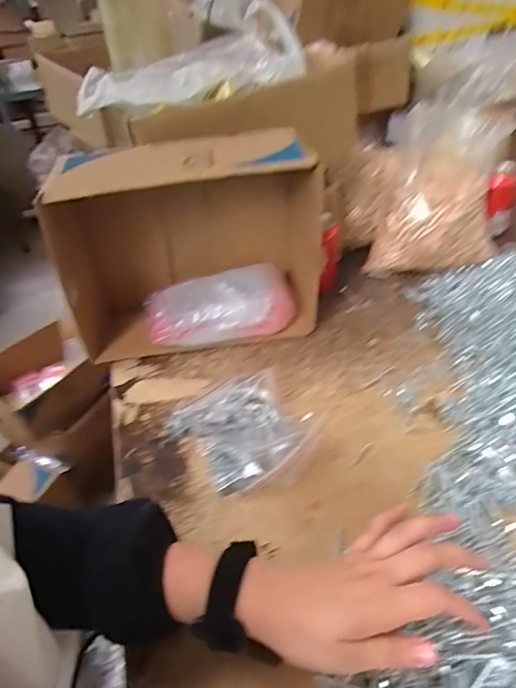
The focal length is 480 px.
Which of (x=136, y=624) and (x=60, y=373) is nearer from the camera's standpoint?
(x=136, y=624)

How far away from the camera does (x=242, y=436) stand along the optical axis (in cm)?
51.0

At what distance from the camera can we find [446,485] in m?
0.47

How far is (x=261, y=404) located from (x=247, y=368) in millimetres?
120

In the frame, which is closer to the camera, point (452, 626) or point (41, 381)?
point (452, 626)

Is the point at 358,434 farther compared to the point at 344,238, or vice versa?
the point at 344,238

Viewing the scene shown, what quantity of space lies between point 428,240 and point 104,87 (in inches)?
20.45

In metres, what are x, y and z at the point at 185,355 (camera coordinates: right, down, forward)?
(-0.101, 0.016, 0.680)

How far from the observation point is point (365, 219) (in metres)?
0.86

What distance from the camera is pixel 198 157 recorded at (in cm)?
56.5

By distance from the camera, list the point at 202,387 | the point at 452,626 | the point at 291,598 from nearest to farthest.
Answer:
1. the point at 291,598
2. the point at 452,626
3. the point at 202,387

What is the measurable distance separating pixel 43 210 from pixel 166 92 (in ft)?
0.82

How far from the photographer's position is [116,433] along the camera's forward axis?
0.57 m

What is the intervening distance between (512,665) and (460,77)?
1.27 metres

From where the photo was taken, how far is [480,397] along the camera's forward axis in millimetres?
555

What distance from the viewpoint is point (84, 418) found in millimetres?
1352

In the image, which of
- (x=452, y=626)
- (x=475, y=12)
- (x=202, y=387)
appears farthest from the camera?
(x=475, y=12)

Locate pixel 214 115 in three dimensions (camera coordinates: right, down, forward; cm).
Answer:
(-6.1, -32.4, 68.3)

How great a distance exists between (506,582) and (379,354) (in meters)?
0.32

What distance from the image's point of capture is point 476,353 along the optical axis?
0.62 m

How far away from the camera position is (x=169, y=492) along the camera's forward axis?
19.71 inches

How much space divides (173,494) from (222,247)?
1.273 ft

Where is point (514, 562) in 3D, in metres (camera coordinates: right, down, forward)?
(0.221, 0.188, 0.416)
